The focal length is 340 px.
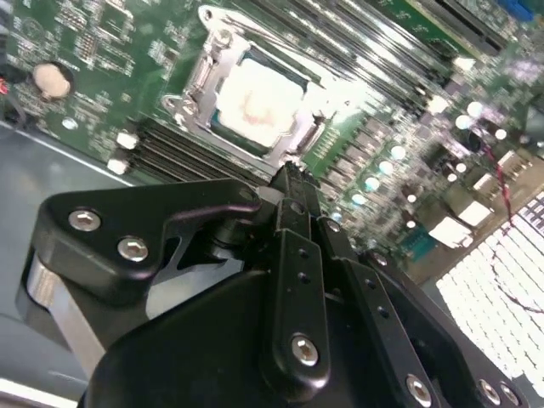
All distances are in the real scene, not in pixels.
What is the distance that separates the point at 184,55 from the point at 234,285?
0.529 feet

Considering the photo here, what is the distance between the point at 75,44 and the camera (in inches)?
7.63

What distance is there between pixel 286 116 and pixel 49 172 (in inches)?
5.85

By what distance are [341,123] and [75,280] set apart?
0.593 feet

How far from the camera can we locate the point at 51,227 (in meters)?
0.07

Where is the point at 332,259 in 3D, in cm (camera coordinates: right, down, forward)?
(1.9, 1.8, 10.4)

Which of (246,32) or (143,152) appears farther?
(143,152)

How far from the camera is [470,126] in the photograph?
8.30 inches

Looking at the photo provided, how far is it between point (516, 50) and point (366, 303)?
19.1cm

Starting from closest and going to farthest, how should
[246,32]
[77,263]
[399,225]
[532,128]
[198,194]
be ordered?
[77,263] → [198,194] → [246,32] → [532,128] → [399,225]

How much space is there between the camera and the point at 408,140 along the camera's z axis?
0.22 meters

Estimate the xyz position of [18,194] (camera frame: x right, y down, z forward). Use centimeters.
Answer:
(-13.7, -0.4, 18.1)

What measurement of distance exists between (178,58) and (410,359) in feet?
0.63

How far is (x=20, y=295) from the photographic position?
7.7 cm

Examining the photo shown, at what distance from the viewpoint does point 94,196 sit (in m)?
0.08

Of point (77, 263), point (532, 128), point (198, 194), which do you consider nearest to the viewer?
point (77, 263)

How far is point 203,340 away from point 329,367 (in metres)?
0.02

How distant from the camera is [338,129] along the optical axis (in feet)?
0.71

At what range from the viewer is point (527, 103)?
203 mm

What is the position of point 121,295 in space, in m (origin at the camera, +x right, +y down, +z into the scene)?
(-0.030, 0.018, 0.067)

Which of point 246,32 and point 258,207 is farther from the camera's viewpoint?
point 246,32

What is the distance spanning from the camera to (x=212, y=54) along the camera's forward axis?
0.19 metres

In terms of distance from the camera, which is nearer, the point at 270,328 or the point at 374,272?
the point at 270,328
